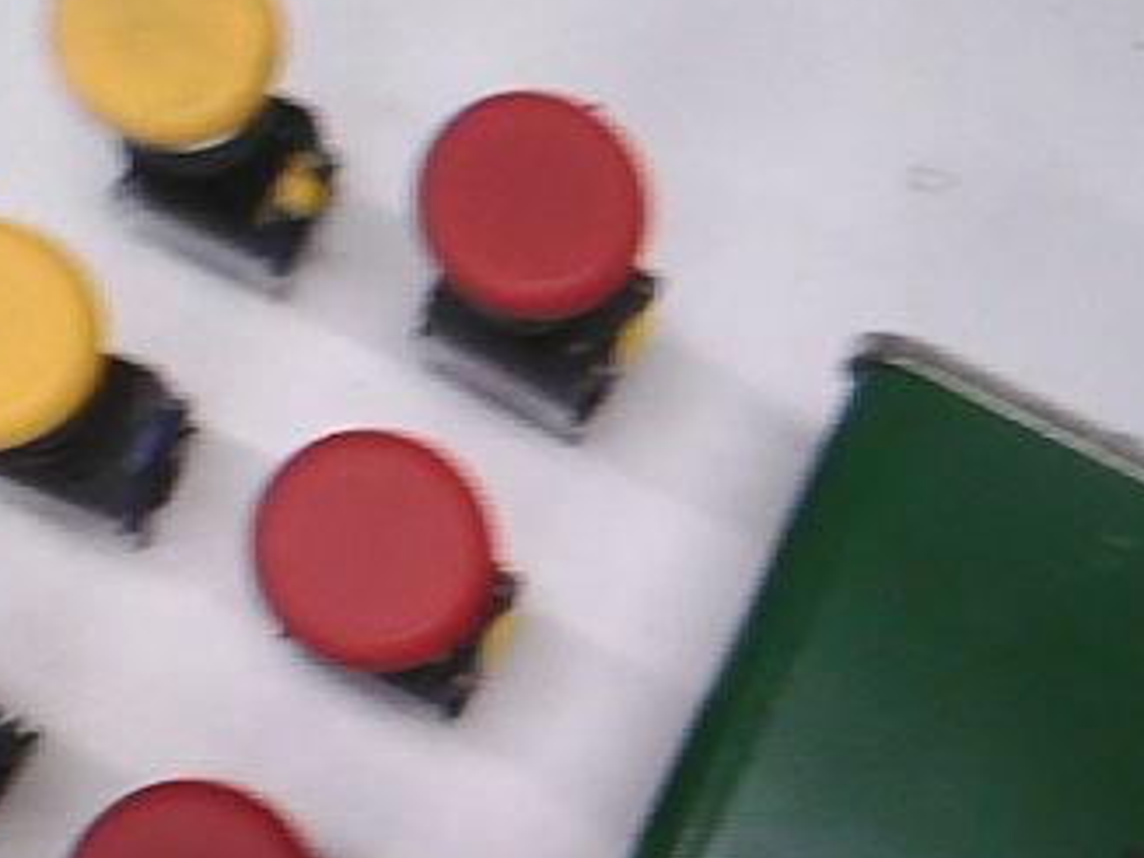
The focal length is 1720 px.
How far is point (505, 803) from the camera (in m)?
0.329
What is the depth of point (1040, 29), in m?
0.364
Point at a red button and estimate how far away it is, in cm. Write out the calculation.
Location: (526, 197)
Opposite edges: (421, 206), (645, 206)
Size in pixels = 645 - 421 = 224 px
Physical size ≈ 3.6 cm
Distance = focal length * physical size / size in pixels = 1720 * 3.6 / 224 = 27.6 cm
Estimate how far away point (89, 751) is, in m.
0.330
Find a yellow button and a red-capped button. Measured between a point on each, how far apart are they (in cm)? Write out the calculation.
Yellow button: pixel (162, 22), depth ≈ 27.8 cm
Red-capped button: pixel (372, 541), depth ≈ 26.2 cm
Offset across the image ≈ 9.1 cm
Depth offset = 27.8 - 26.2 = 1.6 cm
Straight-line distance = sqrt(offset across the image^2 + depth offset^2) = sqrt(9.1^2 + 1.6^2) = 9.2 cm
